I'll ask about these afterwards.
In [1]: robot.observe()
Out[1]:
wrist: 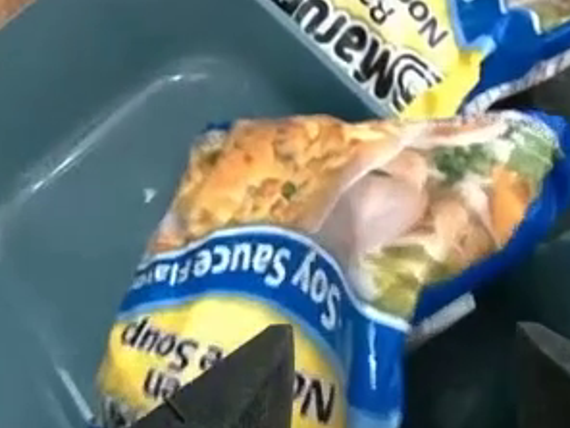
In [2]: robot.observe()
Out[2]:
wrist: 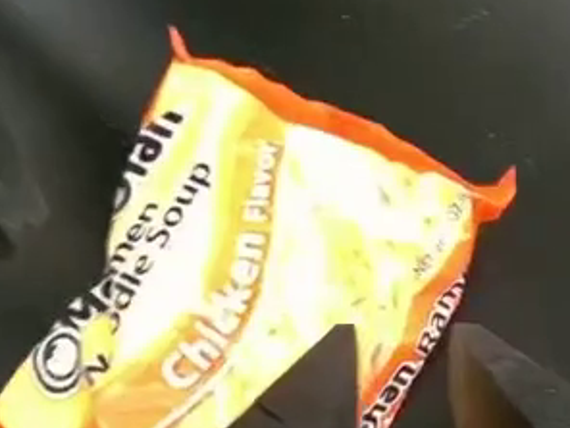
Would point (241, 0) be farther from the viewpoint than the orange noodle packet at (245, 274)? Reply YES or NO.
YES.
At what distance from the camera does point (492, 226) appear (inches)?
7.7
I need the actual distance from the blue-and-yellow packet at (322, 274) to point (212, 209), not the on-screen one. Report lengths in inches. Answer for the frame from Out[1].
1.8
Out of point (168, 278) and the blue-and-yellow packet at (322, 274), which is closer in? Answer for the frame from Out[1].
blue-and-yellow packet at (322, 274)
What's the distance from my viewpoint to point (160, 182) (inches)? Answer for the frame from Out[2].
7.4
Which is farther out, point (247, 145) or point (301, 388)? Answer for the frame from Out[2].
point (247, 145)
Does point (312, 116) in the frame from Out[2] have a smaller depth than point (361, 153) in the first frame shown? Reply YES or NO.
NO.
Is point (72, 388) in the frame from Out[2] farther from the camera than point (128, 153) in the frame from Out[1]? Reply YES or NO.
NO.
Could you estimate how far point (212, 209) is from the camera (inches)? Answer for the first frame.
6.6
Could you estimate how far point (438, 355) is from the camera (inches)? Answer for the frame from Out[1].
7.3
